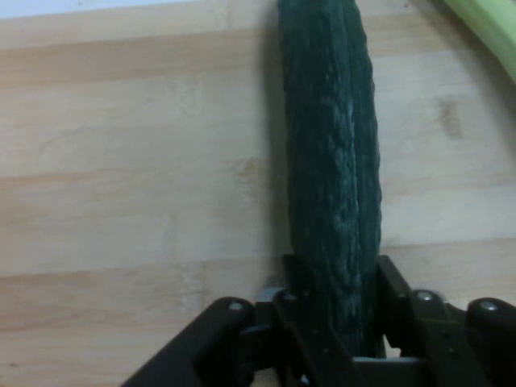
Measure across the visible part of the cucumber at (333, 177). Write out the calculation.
Physical size ≈ 3.2 cm
Edge pixels: (288, 180), (378, 175)
Apparent size = √((378 - 288)² + (180 - 175)²) = 90 px
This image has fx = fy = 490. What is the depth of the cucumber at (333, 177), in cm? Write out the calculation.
Depth = focal length · physical size / apparent size = 490 · 3.2 / 90 = 17.4 cm
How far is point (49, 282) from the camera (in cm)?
21.8
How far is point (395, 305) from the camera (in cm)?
14.5
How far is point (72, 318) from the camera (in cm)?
21.4
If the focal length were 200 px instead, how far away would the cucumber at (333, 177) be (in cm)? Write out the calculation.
Depth = focal length · physical size / apparent size = 200 · 3.2 / 90 = 7.1 cm
